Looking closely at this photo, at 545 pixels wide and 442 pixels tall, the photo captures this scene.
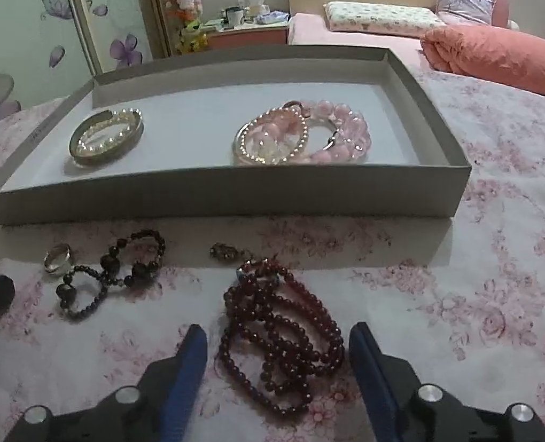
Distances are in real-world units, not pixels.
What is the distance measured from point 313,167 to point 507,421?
0.401ft

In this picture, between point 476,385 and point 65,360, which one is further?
point 65,360

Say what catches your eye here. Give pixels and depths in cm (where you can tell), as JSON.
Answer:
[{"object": "small metal charm", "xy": [225, 252], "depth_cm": 15.6}, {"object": "dark red bead strand", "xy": [282, 341]}]

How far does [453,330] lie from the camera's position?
0.12 m

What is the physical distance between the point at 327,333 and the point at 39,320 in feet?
0.48

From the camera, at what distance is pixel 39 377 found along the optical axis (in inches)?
4.50

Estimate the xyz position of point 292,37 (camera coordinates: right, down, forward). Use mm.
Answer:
(96, -936, 1481)

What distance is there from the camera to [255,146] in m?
0.21

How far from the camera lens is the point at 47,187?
0.535 feet

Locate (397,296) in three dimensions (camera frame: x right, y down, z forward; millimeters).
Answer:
(54, 32, 133)

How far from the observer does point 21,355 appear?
122mm

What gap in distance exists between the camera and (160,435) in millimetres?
60

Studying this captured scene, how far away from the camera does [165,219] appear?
0.586 ft

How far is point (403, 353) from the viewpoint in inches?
4.49

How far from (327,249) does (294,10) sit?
82.47 inches

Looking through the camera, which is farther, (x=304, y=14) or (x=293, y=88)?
(x=304, y=14)

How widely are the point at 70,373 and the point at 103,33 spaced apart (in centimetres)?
175.5

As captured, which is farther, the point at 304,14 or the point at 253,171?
the point at 304,14
